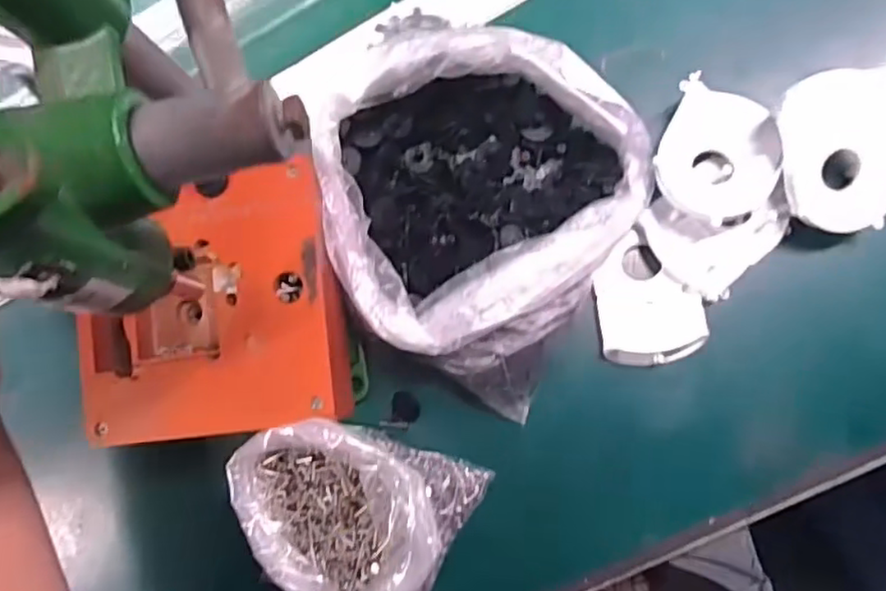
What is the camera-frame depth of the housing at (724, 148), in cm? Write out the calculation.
Edge pixels: (742, 95), (697, 220)
Actual size parallel to the image plane ≈ 7.8 cm
Apparent size = √((742 − 697)² + (220 − 95)²) = 133 px
Focal length ≈ 650 px
Distance from the camera = focal length × actual size / apparent size = 650 × 7.8 / 133 = 38.1 cm
